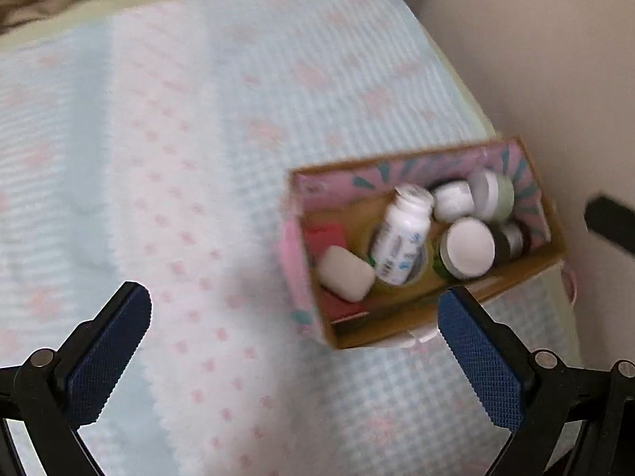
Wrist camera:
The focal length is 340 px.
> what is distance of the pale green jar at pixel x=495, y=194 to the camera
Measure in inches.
Depth: 14.3 in.
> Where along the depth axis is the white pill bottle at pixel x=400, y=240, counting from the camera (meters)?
Close to 0.325 m.
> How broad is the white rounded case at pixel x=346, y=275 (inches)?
Maybe 2.3 in.
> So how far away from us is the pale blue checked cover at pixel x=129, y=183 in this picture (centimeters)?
Its depth is about 39.3 cm.
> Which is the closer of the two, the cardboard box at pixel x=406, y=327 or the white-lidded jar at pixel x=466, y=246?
The cardboard box is in front.
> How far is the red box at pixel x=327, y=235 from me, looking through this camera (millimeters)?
I'd say 348 mm.
